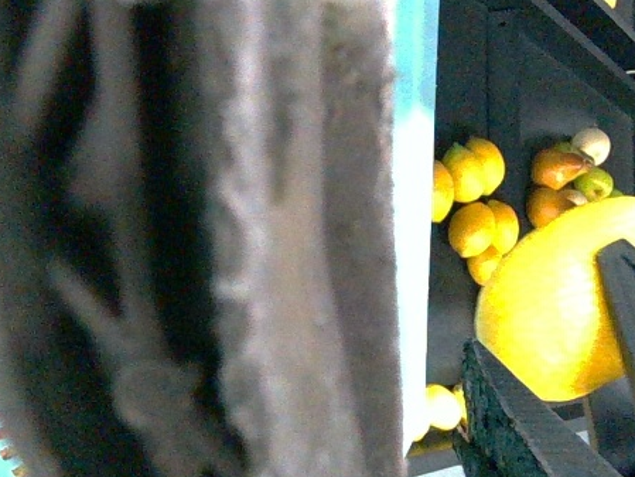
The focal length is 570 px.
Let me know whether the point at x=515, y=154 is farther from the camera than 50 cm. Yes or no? yes
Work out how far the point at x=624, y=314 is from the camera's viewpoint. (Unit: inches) The point at x=624, y=314 lies at roughly 6.2 in from the camera.
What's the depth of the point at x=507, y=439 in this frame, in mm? From the lens, the point at x=507, y=439 is about 77 mm away.
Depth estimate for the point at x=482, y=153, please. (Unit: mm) The depth of the point at x=482, y=153 is 817 mm.
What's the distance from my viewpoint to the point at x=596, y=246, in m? The point at x=596, y=246 sits 0.167 m from the camera.
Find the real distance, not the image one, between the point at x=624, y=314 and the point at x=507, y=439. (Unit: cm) The distance from the point at x=624, y=314 to the point at x=507, y=439 is 10.0 cm.
